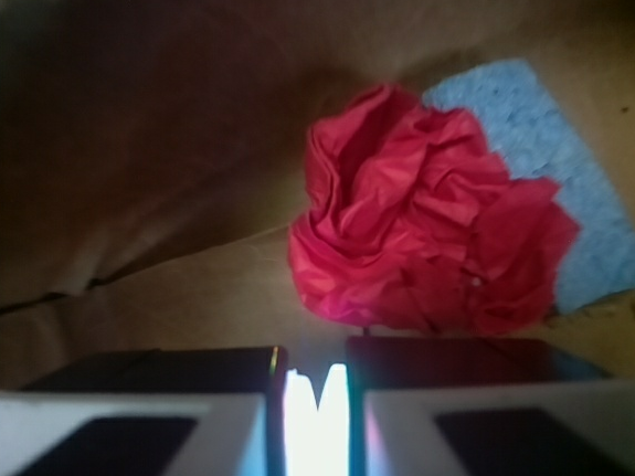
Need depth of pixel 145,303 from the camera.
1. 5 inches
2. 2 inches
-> 1
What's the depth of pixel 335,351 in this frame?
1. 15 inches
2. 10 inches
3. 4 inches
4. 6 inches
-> 3
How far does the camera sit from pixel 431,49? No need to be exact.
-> 4 inches
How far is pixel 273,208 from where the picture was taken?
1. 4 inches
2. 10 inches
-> 1
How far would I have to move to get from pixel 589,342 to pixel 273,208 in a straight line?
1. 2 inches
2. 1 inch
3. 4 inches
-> 3
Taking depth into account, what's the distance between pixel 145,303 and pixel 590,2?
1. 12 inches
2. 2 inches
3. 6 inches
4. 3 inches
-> 3
